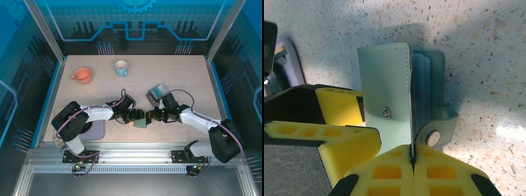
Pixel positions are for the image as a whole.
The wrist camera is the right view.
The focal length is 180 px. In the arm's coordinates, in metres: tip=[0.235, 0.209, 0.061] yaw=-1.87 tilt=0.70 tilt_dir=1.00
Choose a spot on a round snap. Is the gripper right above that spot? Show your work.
Round snap: at (434, 138)
Where the gripper would land: (445, 129)
Error right in the picture ≈ -0.005 m
Error up in the picture ≈ -0.006 m
Picture right, in the arm's axes = (cos(yaw), sin(yaw)) = (cos(-1.87), sin(-1.87)) = (-0.295, -0.956)
Picture up, in the arm's axes = (-sin(yaw), cos(yaw)) = (0.956, -0.295)
Move = error right × picture right + error up × picture up = -0.005 × (-0.295, -0.956) + (-0.006) × (0.956, -0.295) = (-0.004, 0.007) m
Target = tip + move = (0.235, 0.209) + (-0.004, 0.007) = (0.231, 0.216) m
Distance to move = √((-0.004)² + 0.007²) = 0.008 m
Lined up (within 0.02 m)? 0.008 < 0.02, so yes
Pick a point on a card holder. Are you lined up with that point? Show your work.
Card holder: at (385, 81)
Where the gripper would land: (445, 129)
Error right in the picture ≈ -0.047 m
Error up in the picture ≈ 0.026 m
Picture right, in the arm's axes = (cos(yaw), sin(yaw)) = (cos(-1.87), sin(-1.87)) = (-0.295, -0.956)
Picture up, in the arm's axes = (-sin(yaw), cos(yaw)) = (0.956, -0.295)
Move = error right × picture right + error up × picture up = -0.047 × (-0.295, -0.956) + 0.026 × (0.956, -0.295) = (0.039, 0.037) m
Target = tip + move = (0.235, 0.209) + (0.039, 0.037) = (0.274, 0.246) m
Distance to move = √(0.039² + 0.037²) = 0.054 m
Lined up (within 0.02 m)? 0.054 ≥ 0.02, so no
